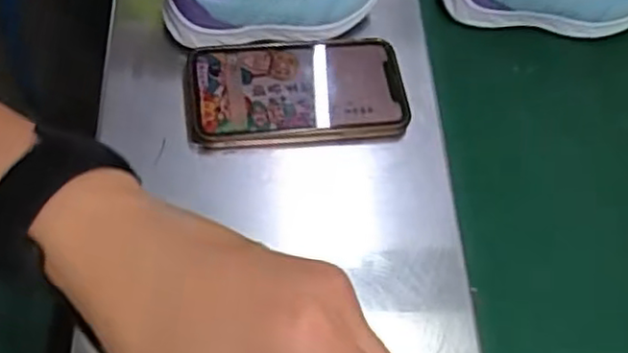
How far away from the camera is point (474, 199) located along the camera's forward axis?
52.2 centimetres

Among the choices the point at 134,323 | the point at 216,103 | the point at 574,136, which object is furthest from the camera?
the point at 574,136

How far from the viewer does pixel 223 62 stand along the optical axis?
18.24 inches

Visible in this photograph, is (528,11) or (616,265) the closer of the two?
(616,265)

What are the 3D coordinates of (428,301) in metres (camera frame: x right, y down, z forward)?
(0.070, 0.076, 0.429)

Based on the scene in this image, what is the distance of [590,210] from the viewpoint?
50.7 cm

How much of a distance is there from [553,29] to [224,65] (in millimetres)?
282

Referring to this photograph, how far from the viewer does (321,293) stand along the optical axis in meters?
0.201

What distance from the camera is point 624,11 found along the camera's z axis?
22.11 inches

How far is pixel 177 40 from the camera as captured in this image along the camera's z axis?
472 millimetres

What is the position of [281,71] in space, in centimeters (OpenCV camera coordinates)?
(-2.4, -7.6, 47.0)

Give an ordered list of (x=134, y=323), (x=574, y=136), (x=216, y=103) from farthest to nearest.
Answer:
(x=574, y=136), (x=216, y=103), (x=134, y=323)

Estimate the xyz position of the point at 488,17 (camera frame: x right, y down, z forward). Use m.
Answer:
(0.142, -0.132, 0.550)

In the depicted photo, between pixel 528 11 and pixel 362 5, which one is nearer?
pixel 362 5

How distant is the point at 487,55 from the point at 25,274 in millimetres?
443

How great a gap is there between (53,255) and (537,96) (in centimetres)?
43.3

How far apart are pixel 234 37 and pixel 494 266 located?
245mm

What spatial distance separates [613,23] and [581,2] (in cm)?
4.0

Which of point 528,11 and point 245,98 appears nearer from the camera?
point 245,98

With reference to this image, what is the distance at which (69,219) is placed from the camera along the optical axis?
0.716 feet

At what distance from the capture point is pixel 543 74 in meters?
0.552

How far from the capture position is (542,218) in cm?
50.7

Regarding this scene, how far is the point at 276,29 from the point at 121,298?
308mm
